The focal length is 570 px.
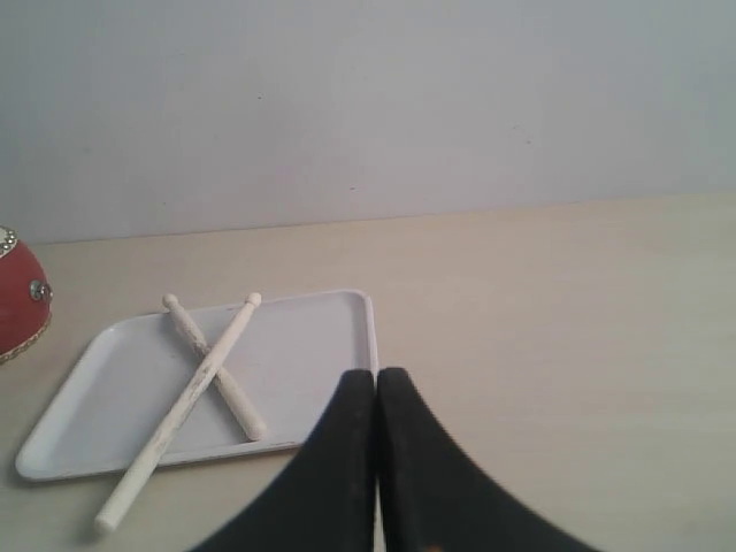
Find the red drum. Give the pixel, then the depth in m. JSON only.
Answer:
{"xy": [18, 299], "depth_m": 0.519}

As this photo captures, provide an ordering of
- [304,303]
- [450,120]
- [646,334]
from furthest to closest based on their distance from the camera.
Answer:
[450,120] > [304,303] > [646,334]

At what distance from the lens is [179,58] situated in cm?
63.2

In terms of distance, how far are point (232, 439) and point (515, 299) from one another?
0.270 meters

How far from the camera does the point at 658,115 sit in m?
0.606

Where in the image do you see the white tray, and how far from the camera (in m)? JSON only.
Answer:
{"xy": [311, 345], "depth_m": 0.489}

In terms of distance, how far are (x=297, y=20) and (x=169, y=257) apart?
31.4cm

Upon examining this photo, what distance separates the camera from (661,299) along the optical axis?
485 mm

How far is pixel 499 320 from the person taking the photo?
488 millimetres

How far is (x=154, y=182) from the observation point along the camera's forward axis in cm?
71.5

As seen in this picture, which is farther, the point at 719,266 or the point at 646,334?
the point at 719,266

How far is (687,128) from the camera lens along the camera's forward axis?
61.0cm

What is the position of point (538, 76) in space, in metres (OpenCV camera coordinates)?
(0.180, -0.185, 0.596)

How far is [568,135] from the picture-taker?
24.68 inches

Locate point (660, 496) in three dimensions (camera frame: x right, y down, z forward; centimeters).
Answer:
(16.6, 13.7, 32.2)

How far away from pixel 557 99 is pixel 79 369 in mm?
533

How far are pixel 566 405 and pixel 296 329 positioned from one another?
0.780ft

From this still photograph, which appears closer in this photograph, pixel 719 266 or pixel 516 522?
pixel 516 522

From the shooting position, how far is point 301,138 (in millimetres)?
662
